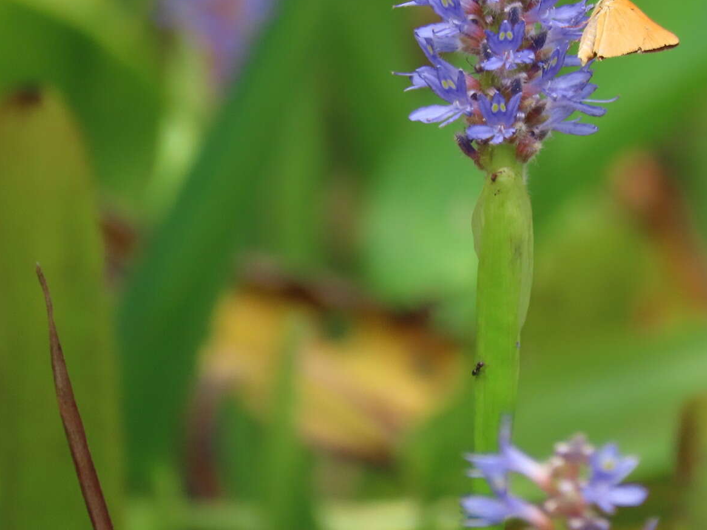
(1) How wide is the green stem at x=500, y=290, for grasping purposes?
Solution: around 7 mm
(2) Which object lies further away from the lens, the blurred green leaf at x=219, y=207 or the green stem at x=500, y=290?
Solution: the blurred green leaf
